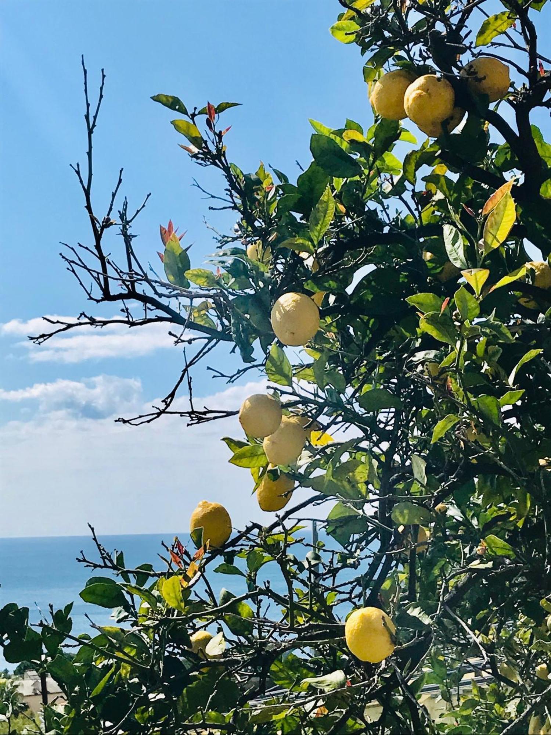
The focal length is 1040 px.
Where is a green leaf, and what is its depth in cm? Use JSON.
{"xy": [499, 222], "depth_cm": 130.1}
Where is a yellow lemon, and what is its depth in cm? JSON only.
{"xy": [369, 634], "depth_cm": 135.4}
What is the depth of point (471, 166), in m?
1.514
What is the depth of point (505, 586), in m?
1.546
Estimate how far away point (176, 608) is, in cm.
149.0
